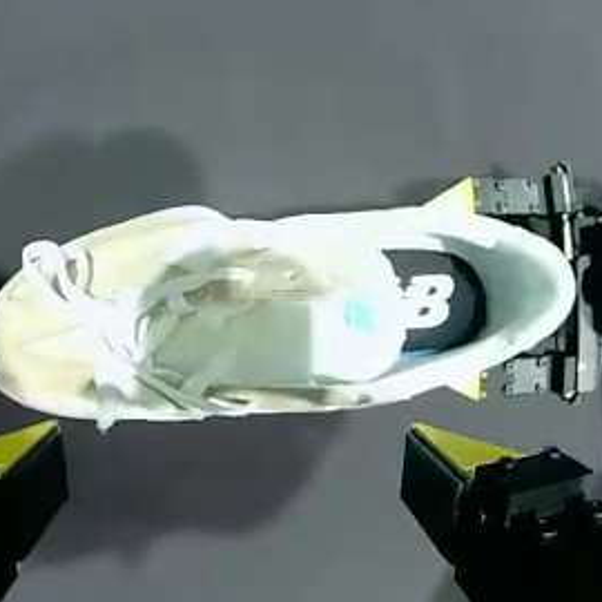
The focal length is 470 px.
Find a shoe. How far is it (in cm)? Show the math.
Location: (175, 315)
Edge pixels: (271, 221), (285, 410)
Apparent size = sqrt((285 - 271)**2 + (410 - 221)**2) = 190 px
Actual size ~ 7.6 cm
Distance from the camera = focal length * actual size / apparent size = 470 * 7.6 / 190 = 18.8 cm
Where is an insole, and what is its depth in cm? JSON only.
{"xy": [442, 293], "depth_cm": 23.9}
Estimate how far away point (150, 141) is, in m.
0.269
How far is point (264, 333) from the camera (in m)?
0.183
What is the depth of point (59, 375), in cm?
19.4
